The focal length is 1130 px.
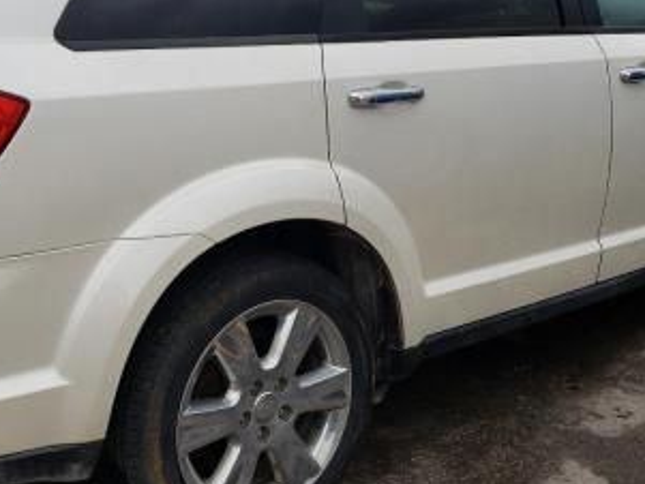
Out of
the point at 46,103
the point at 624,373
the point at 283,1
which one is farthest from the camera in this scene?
the point at 624,373

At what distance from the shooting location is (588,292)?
379cm

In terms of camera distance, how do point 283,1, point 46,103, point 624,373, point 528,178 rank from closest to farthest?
point 46,103 → point 283,1 → point 528,178 → point 624,373

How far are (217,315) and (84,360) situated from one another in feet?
1.15

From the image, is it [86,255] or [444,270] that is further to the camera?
[444,270]

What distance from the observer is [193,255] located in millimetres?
2626

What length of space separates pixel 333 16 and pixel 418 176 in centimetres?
50

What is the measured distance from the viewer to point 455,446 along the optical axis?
358 cm

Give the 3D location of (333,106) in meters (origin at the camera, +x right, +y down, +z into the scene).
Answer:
(0.03, -0.35, 2.88)

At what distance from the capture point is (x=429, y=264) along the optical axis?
324 cm

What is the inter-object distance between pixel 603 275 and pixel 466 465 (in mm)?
839

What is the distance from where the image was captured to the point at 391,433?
12.1 feet

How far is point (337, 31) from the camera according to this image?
2940mm

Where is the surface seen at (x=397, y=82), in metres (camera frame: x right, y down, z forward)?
(0.20, -0.43, 3.01)

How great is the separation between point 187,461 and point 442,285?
3.08 ft

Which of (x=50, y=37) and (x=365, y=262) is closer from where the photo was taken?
(x=50, y=37)

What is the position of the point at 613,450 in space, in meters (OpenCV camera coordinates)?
(0.89, 0.63, 3.55)

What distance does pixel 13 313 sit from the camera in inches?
95.3

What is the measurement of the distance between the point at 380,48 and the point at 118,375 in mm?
1120

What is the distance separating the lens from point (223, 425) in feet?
9.32

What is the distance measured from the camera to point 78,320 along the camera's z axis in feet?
8.20

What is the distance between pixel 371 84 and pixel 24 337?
112cm
